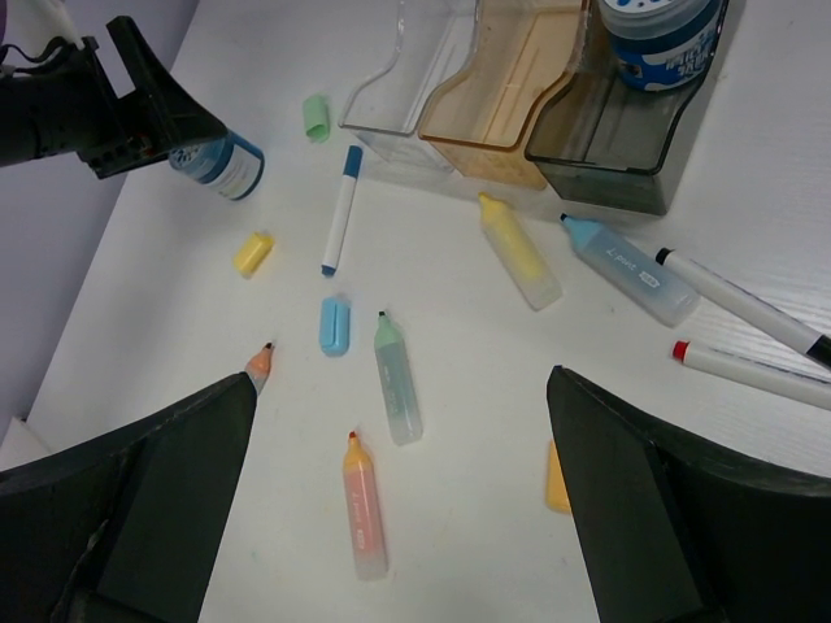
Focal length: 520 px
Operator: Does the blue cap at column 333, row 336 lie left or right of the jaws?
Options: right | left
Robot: left
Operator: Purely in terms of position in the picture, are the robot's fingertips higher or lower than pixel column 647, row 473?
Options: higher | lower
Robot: higher
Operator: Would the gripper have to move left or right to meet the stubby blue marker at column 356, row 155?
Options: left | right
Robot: left
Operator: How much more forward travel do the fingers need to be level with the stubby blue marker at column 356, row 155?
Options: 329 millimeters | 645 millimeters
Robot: 329 millimeters
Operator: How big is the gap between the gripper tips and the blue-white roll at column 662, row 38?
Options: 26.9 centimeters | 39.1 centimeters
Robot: 26.9 centimeters
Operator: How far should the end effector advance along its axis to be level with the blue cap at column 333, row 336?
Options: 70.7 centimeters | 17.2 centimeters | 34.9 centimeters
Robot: 17.2 centimeters
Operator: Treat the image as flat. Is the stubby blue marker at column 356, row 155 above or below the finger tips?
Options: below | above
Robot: above
